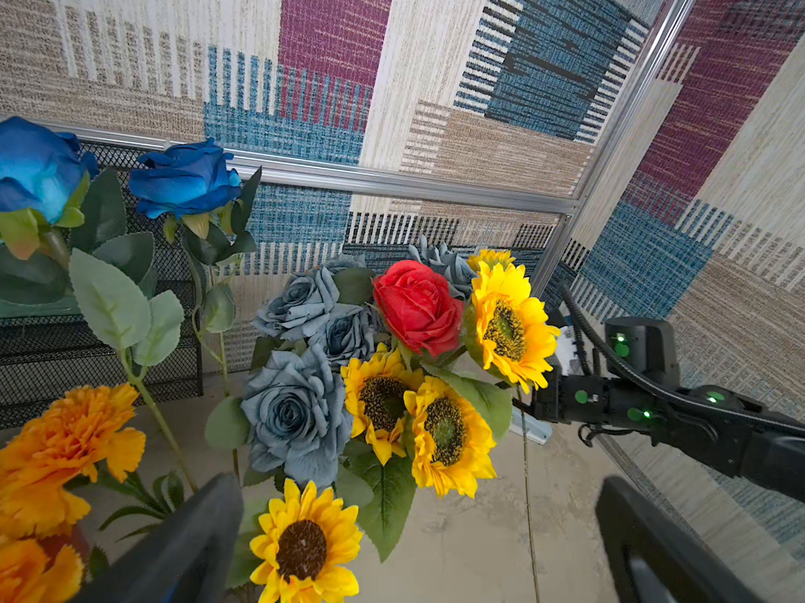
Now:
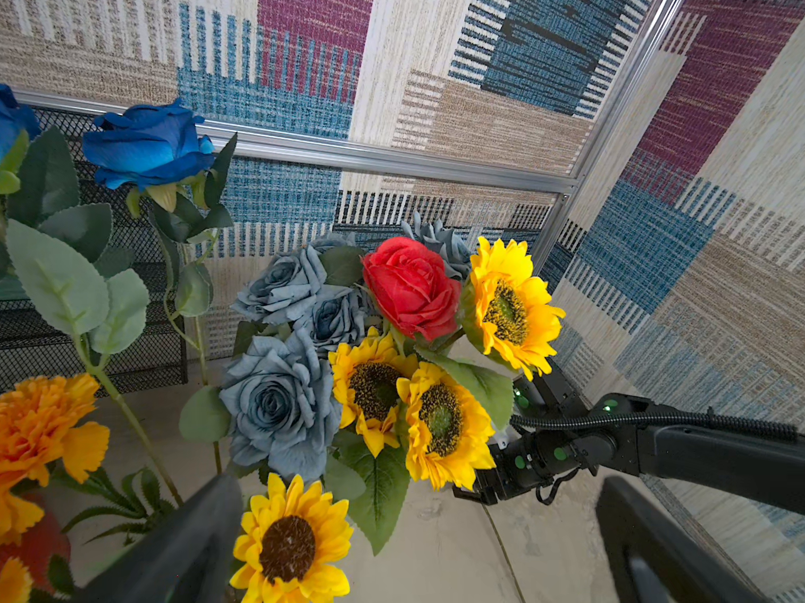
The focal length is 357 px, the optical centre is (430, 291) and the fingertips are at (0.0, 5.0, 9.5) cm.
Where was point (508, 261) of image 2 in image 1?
[507, 283]
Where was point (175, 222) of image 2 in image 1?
[205, 247]
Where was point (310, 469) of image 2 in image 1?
[323, 476]
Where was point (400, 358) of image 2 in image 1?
[407, 373]
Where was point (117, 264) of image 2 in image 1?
[156, 285]
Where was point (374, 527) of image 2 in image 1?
[381, 535]
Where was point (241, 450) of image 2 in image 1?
[260, 457]
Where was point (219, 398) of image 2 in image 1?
[240, 408]
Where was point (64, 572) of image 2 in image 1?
[102, 563]
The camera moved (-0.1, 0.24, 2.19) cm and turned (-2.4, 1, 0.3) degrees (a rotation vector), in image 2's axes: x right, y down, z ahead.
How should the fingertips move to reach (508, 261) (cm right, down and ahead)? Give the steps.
Match in image 1: (507, 283)
Lens distortion: small
Without the rotation = (507, 283) rotated by (2.4, -1, -0.3) degrees = (501, 268)
Parallax in x = 501 - 508 = -7 px, too small to triangulate
Estimated depth ≈ 24.8 cm
Right of the camera = (x - centre x) · depth / focal length = (508 - 430) · 24.8 / 357 = 5.4 cm
Down from the camera = (y - centre y) · depth / focal length = (261 - 291) · 24.8 / 357 = -2.1 cm
From the fingertips = (right, down, depth) - fingertips = (5.4, -2.1, 24.8) - (0.0, 5.0, 9.5) = (5.4, -7.1, 15.3) cm
Would the fingertips close on that exact spot? no
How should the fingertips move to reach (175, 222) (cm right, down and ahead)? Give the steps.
Match in image 1: (205, 247)
Lens distortion: small
Without the rotation = (205, 247) rotated by (2.4, -1, -0.3) degrees = (195, 232)
Parallax in x = 195 - 175 = 20 px
Pixels from centre = 195 - 430 = -235 px
Depth = (focal length · move right - pixels from centre · move ahead) / parallax = (357 · (-0.1) - (-235) · 2.19) / 20 = (-35.7 - (-514.65)) / 20 = 478.95 / 20 = 23.9 cm
Right of the camera ≈ -17.1 cm
Down from the camera ≈ -4.3 cm
From the fingertips = (right, down, depth) - fingertips = (-17.1, -4.3, 23.9) - (0.0, 5.0, 9.5) = (-17.1, -9.3, 14.4) cm
Would the fingertips close on that exact spot? no
